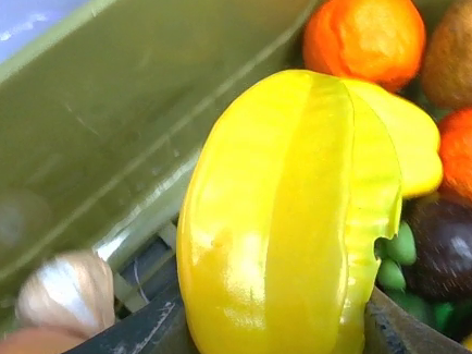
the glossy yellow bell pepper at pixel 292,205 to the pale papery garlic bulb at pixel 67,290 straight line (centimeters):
14.7
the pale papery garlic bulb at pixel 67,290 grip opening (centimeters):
3.9
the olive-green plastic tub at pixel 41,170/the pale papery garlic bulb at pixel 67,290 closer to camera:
olive-green plastic tub
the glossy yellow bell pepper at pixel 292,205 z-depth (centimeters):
11.4
